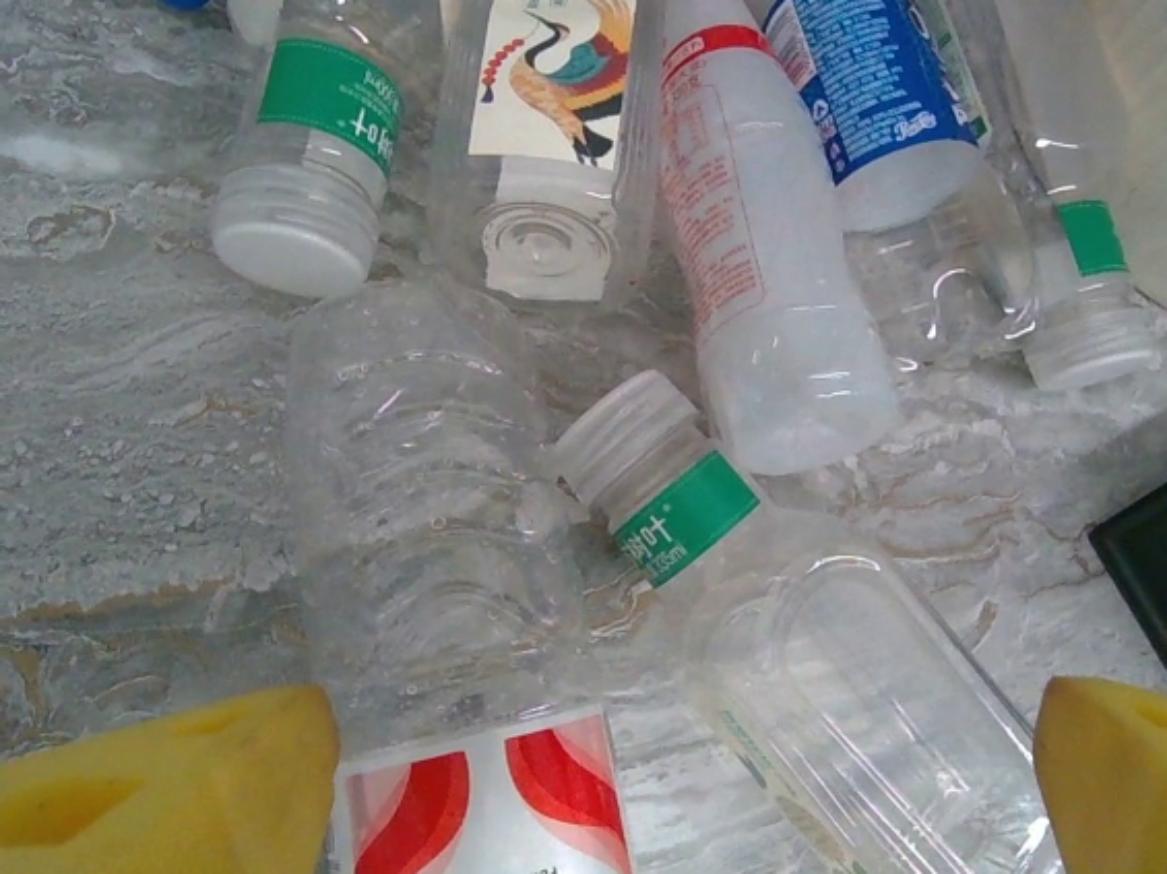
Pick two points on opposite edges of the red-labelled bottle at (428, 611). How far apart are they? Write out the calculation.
Physical span ≈ 6.2 cm
Edges: (306, 629), (582, 589)
Span in the image = √((582 − 306)² + (629 − 589)²) = 279 px
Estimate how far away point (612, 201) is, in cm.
21.0
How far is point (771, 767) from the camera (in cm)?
19.6
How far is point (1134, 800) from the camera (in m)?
0.074
